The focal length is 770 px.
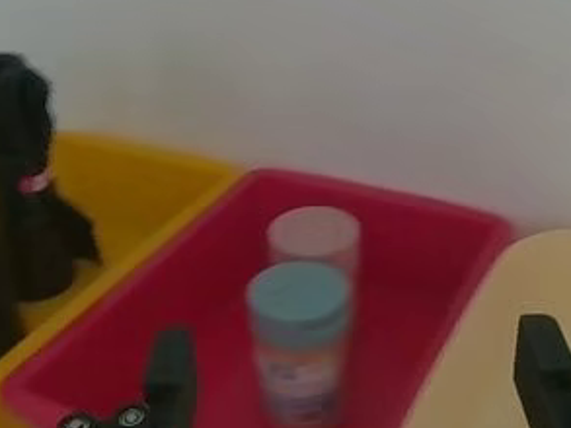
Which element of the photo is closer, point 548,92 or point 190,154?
point 548,92

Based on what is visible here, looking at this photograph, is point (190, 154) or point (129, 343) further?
point (190, 154)

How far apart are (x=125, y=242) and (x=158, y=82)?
0.393 ft

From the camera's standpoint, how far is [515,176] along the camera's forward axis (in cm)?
44.6

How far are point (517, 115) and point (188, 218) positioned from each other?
20.4cm

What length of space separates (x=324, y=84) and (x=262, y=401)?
0.20 m

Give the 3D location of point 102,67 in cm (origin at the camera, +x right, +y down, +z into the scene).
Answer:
(-13.5, -10.9, 56.9)

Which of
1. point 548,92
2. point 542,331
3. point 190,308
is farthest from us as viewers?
point 190,308

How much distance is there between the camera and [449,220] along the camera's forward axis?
1.513 ft

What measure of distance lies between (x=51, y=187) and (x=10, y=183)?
27mm

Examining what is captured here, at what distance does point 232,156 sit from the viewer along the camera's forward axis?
545mm

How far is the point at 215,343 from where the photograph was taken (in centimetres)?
47.4

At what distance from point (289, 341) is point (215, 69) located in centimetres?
22.5

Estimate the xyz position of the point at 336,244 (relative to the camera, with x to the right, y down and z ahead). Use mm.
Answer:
(28, 16, 416)

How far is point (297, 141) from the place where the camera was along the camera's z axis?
512 millimetres

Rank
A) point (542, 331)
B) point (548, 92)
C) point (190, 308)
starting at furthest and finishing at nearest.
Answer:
point (190, 308), point (548, 92), point (542, 331)

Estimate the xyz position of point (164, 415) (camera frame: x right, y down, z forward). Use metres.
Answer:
(-0.024, 0.040, 0.154)

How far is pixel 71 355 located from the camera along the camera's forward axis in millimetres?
381

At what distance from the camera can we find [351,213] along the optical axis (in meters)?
0.49

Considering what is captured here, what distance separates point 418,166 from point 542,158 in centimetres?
7.8

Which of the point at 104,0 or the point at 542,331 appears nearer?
the point at 542,331

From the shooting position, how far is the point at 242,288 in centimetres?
51.8

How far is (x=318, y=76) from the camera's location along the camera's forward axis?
1.580 ft
